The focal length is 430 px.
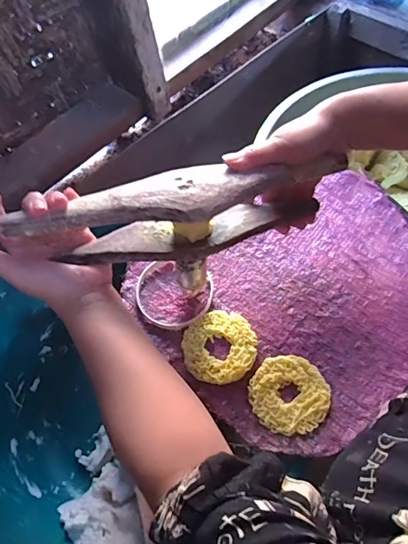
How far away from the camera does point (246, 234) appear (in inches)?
16.88

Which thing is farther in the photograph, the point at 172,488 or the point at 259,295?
the point at 259,295

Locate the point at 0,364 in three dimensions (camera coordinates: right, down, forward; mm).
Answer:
(-275, 125, 588)

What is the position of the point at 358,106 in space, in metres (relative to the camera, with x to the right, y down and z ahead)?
(0.137, -0.148, 0.387)

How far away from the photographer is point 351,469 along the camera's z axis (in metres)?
0.33

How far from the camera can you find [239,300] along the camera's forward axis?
49.8 cm

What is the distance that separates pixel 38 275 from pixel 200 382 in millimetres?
196

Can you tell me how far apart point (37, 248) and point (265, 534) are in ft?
0.98

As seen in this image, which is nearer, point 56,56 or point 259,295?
point 259,295

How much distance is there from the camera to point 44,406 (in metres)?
0.62

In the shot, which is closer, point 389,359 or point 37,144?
point 389,359

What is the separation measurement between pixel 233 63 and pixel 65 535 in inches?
35.33

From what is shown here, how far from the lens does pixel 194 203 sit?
1.240 feet

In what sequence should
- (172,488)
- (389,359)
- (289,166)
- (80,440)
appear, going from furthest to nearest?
(80,440) → (389,359) → (289,166) → (172,488)

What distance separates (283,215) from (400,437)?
22.8 centimetres

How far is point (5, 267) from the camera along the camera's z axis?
37.5 cm

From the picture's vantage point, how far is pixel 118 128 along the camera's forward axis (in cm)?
71.1

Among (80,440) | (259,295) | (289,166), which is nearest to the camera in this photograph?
(289,166)

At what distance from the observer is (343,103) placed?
1.273ft

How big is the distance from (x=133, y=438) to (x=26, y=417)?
0.36m

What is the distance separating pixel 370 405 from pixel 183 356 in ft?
0.64

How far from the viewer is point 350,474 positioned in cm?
32.5

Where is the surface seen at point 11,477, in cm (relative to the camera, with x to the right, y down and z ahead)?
(-23.5, 25.1, 53.2)
